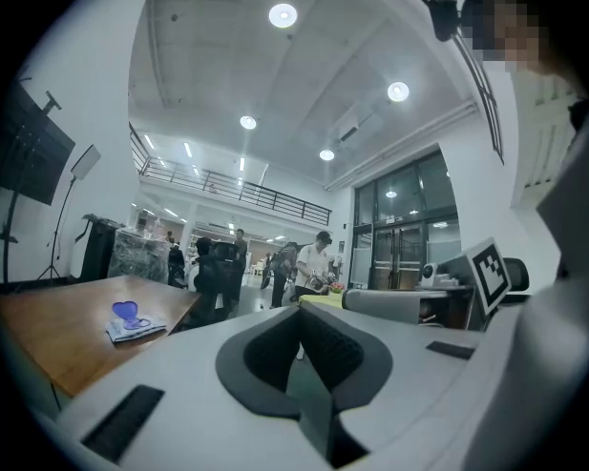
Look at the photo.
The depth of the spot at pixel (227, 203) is 444 cm.
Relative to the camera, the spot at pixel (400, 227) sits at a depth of 360 cm.
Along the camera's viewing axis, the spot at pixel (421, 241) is 295 cm out.
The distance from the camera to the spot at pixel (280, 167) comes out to 578 cm.
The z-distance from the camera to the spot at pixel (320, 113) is 388 cm.
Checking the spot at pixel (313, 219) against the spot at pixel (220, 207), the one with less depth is the spot at pixel (220, 207).
